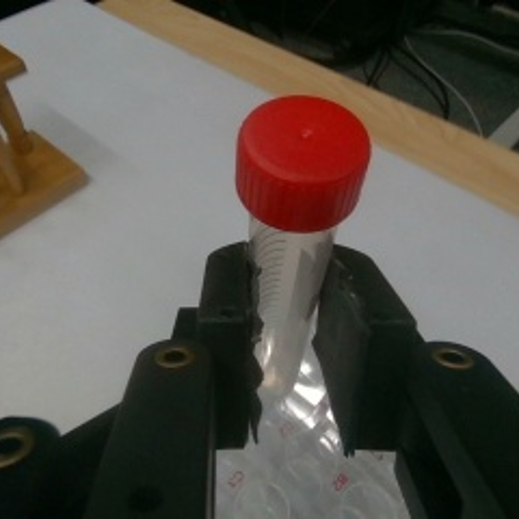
Operator: How wide is the red cap @ 301,141 where the fingers would close on it? Measure in cm. Leave out the unit.
Robot: 1.5
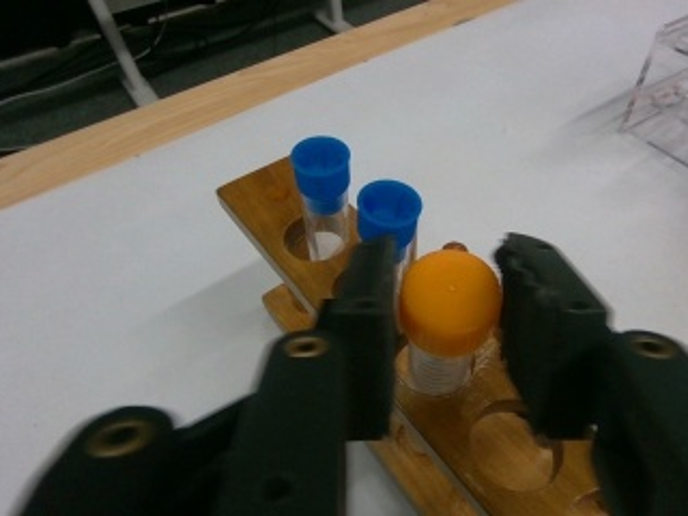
Operator: How wide is the orange cap @ 448,289 where the fingers would close on it? Measure in cm. Leave out the unit.
Robot: 1.8
